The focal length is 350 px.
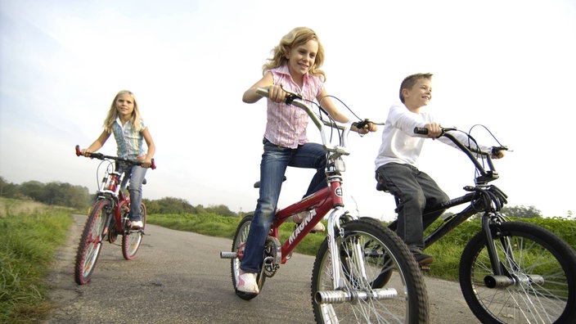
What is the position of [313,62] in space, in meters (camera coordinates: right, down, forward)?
(0.22, -0.86, 3.05)

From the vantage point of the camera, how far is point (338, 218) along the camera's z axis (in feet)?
6.99

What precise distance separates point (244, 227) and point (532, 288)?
7.99 feet

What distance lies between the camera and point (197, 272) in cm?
401

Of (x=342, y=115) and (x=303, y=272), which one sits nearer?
(x=342, y=115)

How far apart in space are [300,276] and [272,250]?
1.44 meters

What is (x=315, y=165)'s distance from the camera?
289 cm

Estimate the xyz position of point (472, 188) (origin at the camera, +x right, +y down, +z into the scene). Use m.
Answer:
(1.37, 0.20, 2.62)

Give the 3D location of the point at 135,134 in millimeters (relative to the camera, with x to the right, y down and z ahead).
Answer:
(-2140, -384, 4941)

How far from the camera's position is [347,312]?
2.09 metres

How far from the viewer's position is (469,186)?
2.64 m

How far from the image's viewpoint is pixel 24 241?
3705 millimetres

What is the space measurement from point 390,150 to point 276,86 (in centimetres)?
140

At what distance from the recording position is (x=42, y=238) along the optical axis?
188 inches

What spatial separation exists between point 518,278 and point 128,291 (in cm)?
296

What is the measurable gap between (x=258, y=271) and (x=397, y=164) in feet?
4.86

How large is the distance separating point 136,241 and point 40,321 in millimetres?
3207

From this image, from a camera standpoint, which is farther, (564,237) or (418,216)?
(564,237)

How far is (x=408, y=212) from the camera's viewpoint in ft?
8.98

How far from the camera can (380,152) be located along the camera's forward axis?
3.23 m

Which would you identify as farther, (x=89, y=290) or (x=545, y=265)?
(x=89, y=290)

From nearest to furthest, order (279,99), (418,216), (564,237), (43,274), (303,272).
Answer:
(279,99) → (418,216) → (43,274) → (303,272) → (564,237)

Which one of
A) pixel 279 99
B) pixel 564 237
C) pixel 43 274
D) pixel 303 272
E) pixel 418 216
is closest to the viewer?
pixel 279 99
